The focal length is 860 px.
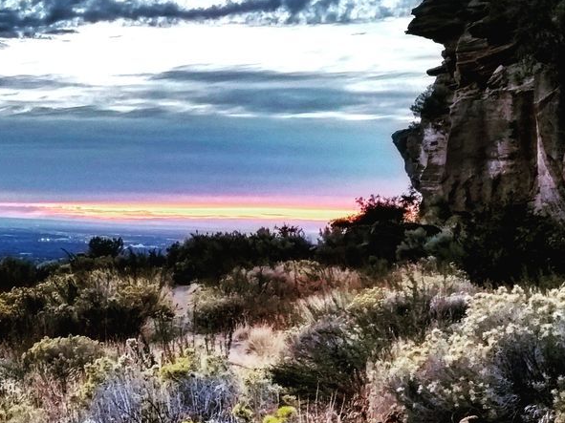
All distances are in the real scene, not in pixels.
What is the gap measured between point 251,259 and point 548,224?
20.9 ft

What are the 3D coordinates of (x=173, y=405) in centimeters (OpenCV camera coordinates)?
(-61, 108, 479)

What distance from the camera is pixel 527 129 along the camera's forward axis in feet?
75.4

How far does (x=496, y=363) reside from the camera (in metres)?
5.09

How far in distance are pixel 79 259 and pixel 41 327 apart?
28.4 ft

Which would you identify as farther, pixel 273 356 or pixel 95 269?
pixel 95 269

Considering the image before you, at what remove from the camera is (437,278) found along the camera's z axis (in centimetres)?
1024

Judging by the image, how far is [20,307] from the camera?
10.4m

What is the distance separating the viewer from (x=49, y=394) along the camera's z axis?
224 inches

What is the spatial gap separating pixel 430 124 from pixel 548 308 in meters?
23.4

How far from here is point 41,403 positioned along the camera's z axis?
5607 mm

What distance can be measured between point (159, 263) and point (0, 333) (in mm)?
8856

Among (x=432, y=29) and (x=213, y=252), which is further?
(x=432, y=29)

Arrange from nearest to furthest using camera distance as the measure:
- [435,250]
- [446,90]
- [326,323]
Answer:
[326,323], [435,250], [446,90]

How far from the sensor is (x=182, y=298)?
14.2 meters

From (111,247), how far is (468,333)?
15.3 meters

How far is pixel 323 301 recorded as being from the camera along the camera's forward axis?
1027cm

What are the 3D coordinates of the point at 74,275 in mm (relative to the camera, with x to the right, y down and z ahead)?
(-3428, 1058, 13954)

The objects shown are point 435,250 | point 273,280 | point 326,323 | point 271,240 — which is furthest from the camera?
point 271,240

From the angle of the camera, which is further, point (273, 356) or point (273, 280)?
point (273, 280)

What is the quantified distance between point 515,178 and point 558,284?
48.0 ft

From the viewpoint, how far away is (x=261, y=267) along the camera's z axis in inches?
568

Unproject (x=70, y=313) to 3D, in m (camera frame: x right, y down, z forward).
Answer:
(-2.49, 1.20, 9.95)
